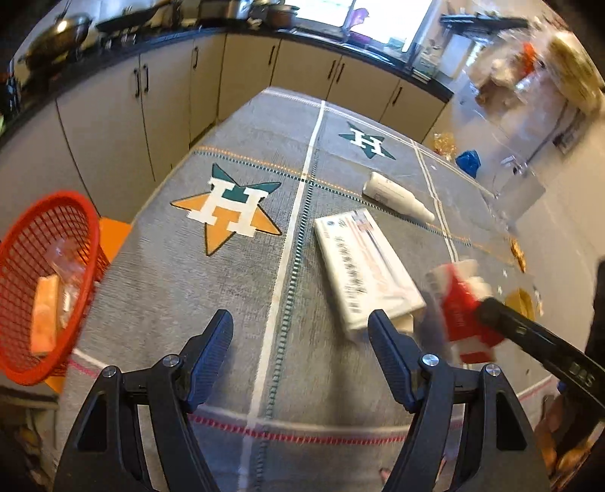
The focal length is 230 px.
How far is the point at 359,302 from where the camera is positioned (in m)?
0.144

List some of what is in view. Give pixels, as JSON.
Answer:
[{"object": "orange box", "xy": [45, 312]}, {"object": "crumpled clear plastic cup", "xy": [68, 265]}]

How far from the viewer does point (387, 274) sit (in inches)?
6.13

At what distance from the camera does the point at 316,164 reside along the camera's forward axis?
27.1cm

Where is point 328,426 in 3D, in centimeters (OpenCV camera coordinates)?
(1.9, 12.0, 12.6)

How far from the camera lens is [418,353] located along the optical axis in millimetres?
78

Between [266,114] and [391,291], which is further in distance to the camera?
[266,114]

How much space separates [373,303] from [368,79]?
1423 mm

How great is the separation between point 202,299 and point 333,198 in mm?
168

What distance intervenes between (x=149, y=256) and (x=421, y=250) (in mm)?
272

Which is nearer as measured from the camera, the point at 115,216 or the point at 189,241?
the point at 189,241

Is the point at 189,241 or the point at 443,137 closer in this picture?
the point at 189,241

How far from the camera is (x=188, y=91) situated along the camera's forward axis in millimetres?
909

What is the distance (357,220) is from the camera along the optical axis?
196 millimetres

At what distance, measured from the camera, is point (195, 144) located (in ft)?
4.227

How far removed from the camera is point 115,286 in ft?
0.430

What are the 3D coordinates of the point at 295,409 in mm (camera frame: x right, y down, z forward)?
(-3, 104, 128)

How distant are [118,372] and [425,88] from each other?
1.605m
